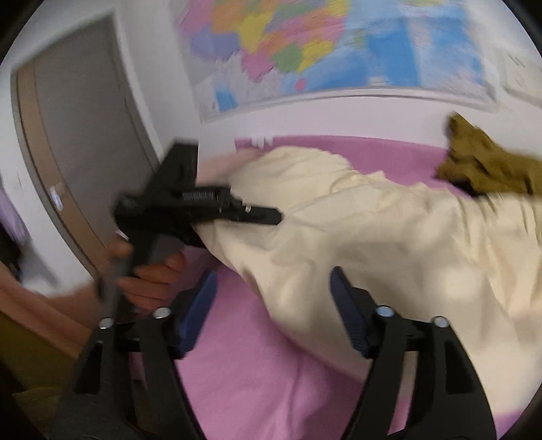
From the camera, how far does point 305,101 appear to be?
44.9 centimetres

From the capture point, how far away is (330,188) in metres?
0.256

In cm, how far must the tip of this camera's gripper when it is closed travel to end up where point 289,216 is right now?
10.0

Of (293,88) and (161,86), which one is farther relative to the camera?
(161,86)

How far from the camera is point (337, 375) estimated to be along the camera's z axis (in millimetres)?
128

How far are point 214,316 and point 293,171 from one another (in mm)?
209

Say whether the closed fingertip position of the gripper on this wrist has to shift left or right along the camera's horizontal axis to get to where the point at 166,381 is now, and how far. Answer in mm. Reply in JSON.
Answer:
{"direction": "left", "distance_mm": 31}

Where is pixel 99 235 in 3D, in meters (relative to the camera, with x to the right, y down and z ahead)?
(-1.126, 0.115, 1.018)

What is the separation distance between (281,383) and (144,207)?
0.195 m

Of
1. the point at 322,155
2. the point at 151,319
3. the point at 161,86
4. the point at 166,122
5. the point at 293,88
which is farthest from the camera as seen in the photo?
the point at 166,122

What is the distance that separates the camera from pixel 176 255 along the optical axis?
0.635 ft

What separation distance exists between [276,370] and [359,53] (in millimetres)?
503

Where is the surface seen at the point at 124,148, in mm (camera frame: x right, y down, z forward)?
(-1006, -478, 1113)

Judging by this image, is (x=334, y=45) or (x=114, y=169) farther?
(x=114, y=169)

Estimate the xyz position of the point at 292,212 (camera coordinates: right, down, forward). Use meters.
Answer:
(0.023, -0.006, 0.224)

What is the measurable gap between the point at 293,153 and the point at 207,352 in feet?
0.963

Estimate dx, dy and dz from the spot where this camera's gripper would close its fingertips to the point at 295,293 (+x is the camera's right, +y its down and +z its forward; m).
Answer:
(0.017, 0.020, 0.019)

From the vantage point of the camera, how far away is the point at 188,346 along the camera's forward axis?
6.7cm

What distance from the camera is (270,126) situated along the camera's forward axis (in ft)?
1.890

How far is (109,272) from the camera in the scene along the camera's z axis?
0.527ft

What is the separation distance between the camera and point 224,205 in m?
0.182

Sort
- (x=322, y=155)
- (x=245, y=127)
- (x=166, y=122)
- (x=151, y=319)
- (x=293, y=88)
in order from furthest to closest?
(x=166, y=122), (x=245, y=127), (x=293, y=88), (x=322, y=155), (x=151, y=319)

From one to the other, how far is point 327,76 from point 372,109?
0.122m

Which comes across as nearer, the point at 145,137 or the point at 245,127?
the point at 245,127

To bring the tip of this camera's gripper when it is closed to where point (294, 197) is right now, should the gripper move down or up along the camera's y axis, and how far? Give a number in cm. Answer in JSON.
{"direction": "up", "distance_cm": 6.1}

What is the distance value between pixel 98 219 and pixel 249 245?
4.512 feet

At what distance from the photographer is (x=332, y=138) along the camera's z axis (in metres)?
0.447
